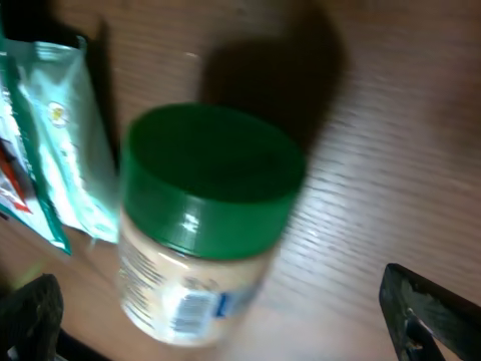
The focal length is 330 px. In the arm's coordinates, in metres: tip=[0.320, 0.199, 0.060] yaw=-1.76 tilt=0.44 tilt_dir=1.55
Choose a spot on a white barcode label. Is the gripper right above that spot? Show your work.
White barcode label: at (194, 310)
Spot straight below the gripper: (231, 267)
Gap right in the image ≈ -0.012 m
Gap up in the image ≈ -0.022 m
Image right, in the arm's axes = (cos(yaw), sin(yaw)) = (cos(-1.76), sin(-1.76)) = (-0.188, -0.982)
Image up, in the arm's axes = (-sin(yaw), cos(yaw)) = (0.982, -0.188)
Move = gap right × image right + gap up × image up = -0.012 × (-0.188, -0.982) + (-0.022) × (0.982, -0.188) = (-0.019, 0.016) m
Goal = tip + move = (0.320, 0.199) + (-0.019, 0.016) = (0.301, 0.215) m
Distance to move = √((-0.019)² + 0.016²) = 0.025 m
Lined up (within 0.02 m)? 0.025 ≥ 0.02, so no
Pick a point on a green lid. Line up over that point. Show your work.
Green lid: at (212, 168)
Spot straight below the gripper: (231, 267)
Gap right in the image ≈ -0.011 m
Gap up in the image ≈ 0.030 m
Image right, in the arm's axes = (cos(yaw), sin(yaw)) = (cos(-1.76), sin(-1.76)) = (-0.188, -0.982)
Image up, in the arm's axes = (-sin(yaw), cos(yaw)) = (0.982, -0.188)
Move = gap right × image right + gap up × image up = -0.011 × (-0.188, -0.982) + 0.030 × (0.982, -0.188) = (0.032, 0.005) m
Goal = tip + move = (0.320, 0.199) + (0.032, 0.005) = (0.352, 0.204) m
Distance to move = √(0.032² + 0.005²) = 0.032 m
Already lined up (within 0.02 m)? 0.032 ≥ 0.02, so no
